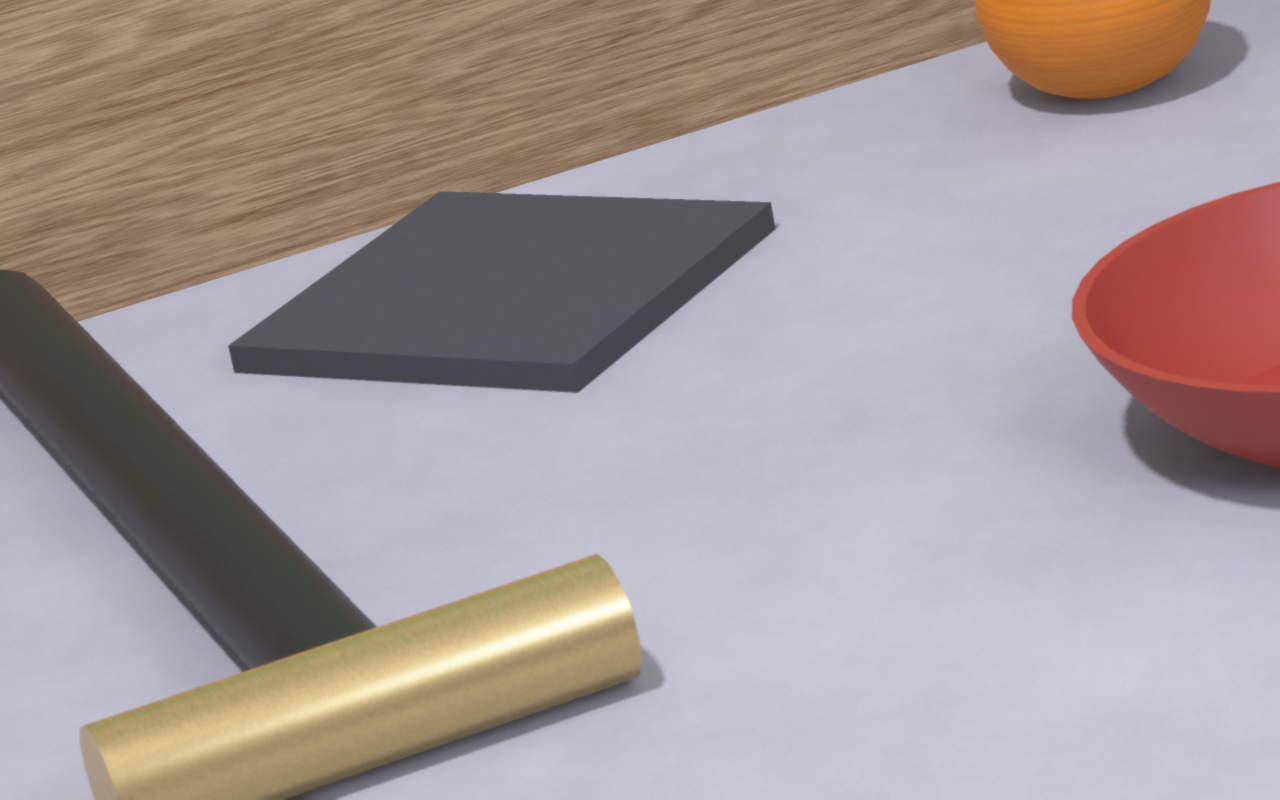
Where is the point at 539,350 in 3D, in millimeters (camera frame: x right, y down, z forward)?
(-24, -12, 1126)

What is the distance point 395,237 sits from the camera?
1216mm

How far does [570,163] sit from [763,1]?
0.088 metres

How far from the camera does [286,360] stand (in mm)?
1158

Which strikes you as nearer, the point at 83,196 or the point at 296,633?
the point at 296,633

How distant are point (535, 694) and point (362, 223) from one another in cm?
68.2

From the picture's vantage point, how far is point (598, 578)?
3.143 ft

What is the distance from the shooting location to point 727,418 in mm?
1088

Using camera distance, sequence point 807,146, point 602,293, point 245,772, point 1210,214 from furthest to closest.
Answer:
point 807,146, point 602,293, point 1210,214, point 245,772

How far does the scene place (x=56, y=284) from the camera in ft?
5.200

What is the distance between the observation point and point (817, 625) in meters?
0.979

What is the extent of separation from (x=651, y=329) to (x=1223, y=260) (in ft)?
0.501

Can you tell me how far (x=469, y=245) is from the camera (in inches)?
47.27

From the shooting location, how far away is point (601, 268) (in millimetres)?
1169

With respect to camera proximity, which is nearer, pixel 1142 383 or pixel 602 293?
pixel 1142 383

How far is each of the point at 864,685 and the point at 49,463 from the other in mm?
266

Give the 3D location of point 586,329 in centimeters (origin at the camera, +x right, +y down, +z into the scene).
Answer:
(-1.3, -1.7, 113.3)

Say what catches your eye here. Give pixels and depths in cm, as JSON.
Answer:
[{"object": "tile", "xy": [504, 290], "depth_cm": 116.7}]
